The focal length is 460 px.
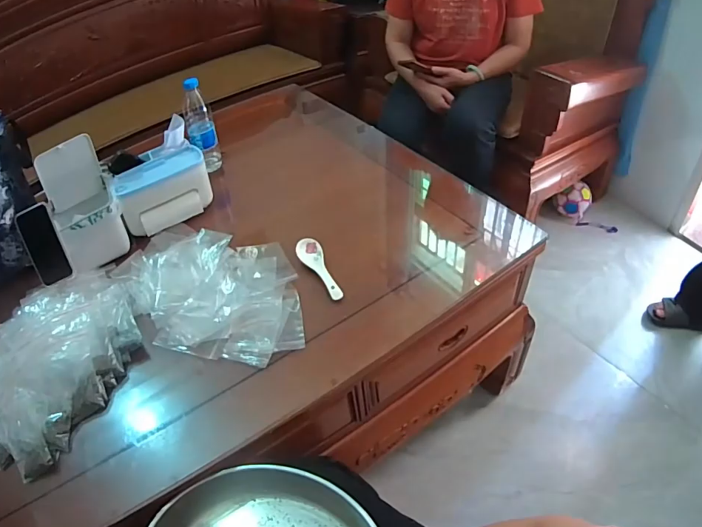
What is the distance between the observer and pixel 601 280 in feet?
4.641

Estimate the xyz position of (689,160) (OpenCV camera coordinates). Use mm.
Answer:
(1289, -401, 1358)

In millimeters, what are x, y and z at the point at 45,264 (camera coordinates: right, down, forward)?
(-885, 11, 1083)

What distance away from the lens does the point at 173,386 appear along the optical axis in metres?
0.622

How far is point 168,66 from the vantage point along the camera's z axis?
1891 mm

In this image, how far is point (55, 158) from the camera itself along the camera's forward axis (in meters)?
0.768

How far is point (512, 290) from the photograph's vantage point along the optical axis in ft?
2.751

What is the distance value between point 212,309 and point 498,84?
3.901 ft

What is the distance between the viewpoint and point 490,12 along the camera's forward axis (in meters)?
1.215

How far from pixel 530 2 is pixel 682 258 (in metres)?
1.149

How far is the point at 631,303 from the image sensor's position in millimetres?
1333

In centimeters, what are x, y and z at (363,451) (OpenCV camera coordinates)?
(1.4, 33.8, 77.1)

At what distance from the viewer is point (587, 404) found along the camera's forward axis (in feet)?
3.569

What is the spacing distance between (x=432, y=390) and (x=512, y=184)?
0.777 m

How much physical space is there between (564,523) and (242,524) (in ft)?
1.331

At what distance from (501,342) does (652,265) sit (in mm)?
987

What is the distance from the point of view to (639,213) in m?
1.687
